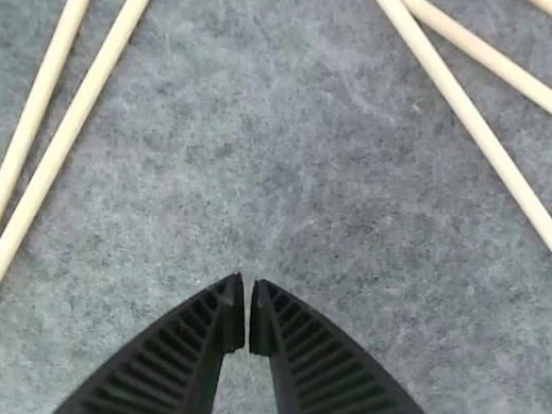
Tell me how far into the scene the point at (301, 26) sits, measured from the camera.
Answer:
Close to 15.7 cm.
Please give distance of the point at (301, 26) from the point at (458, 404).
Answer:
Roughly 13.2 cm in a straight line.
Say the depth of the point at (394, 115).
Answer:
I'd estimate 15.7 cm.
Report the point-to-point distance between the point at (114, 343) and the point at (394, 115).
Answer:
Around 11.6 cm, point to point.
I want to know how far the point at (54, 39) is from the point at (106, 141).
Answer:
About 3.5 cm, straight-line.
Is the point at (114, 343) at less than 30 cm from the camera?
Answer:
yes
Can you tell how far the point at (458, 404) is from the camera?
Answer:
Looks like 15.8 cm.
